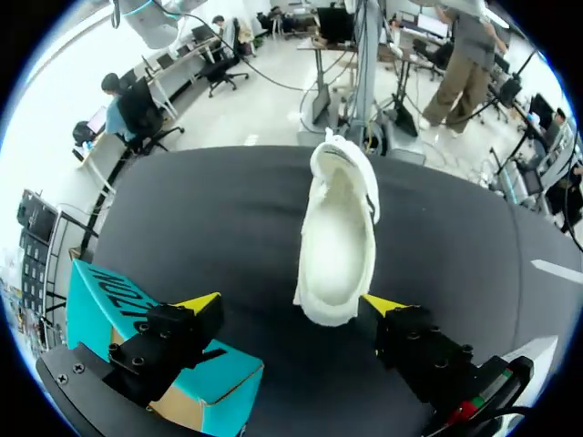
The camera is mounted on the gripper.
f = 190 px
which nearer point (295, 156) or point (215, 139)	point (295, 156)
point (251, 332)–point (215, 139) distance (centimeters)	185.0
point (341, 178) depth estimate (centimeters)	18.9
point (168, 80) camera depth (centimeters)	210.4
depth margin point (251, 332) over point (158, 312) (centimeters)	18.9
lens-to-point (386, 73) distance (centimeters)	190.3
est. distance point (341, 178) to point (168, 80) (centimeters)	380.4
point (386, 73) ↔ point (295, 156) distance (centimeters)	290.4
